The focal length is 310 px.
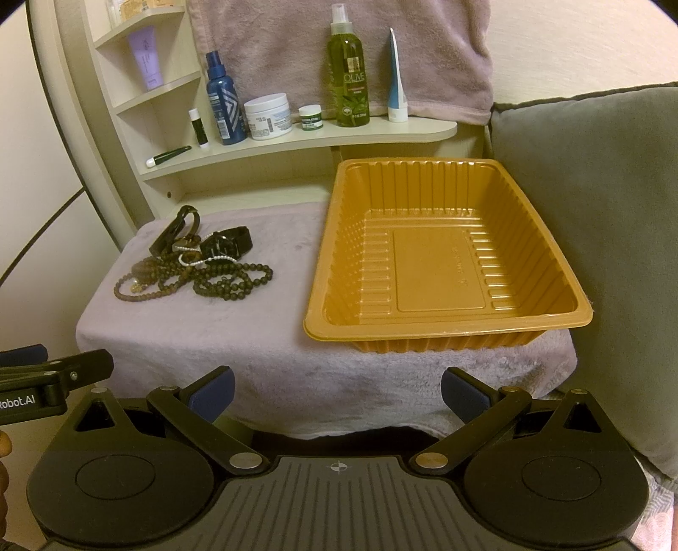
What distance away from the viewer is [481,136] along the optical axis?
41.6cm

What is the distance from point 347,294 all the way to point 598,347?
0.247m

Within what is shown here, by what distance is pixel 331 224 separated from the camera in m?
0.286

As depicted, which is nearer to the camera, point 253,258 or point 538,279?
point 538,279

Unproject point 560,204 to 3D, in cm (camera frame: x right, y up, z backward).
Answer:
(22.0, 8.8, -24.8)

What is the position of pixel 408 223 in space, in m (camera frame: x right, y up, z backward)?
(0.087, 0.086, -0.375)

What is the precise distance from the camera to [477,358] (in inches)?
9.65

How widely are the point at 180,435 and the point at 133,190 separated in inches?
27.10

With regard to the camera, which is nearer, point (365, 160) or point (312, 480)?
point (312, 480)

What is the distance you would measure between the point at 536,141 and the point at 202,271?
0.413 metres

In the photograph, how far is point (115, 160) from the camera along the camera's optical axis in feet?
1.635

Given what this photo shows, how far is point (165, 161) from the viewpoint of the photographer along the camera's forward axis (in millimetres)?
438

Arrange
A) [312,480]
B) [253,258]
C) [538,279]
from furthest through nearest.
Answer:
[253,258]
[538,279]
[312,480]

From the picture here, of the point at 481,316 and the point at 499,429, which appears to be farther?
the point at 481,316

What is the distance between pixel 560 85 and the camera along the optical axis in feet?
1.097

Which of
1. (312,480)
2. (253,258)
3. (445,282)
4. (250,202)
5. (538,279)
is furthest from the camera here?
(250,202)

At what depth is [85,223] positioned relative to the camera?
0.506 m

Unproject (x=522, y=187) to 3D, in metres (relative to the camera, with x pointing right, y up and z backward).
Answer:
(0.213, 0.122, -0.307)

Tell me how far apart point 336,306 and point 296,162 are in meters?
0.348

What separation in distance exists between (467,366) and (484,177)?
0.243 meters

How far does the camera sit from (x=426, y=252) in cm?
33.6

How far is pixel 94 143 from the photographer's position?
1.434ft

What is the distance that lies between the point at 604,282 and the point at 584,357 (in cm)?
7.7
